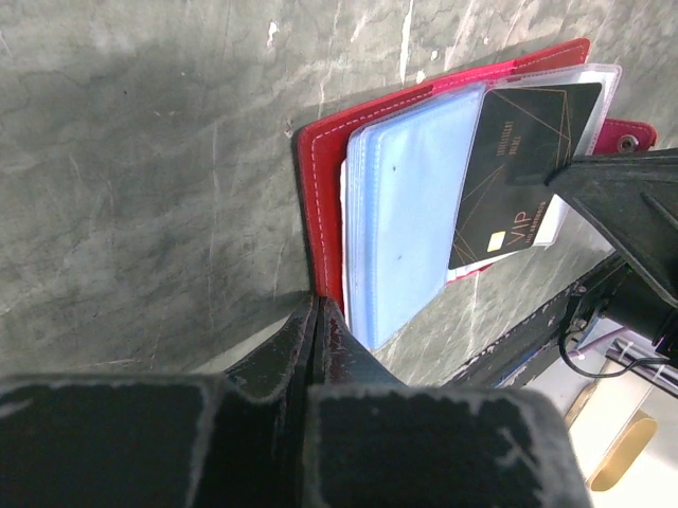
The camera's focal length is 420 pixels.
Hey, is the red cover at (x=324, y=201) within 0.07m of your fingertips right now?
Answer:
Yes
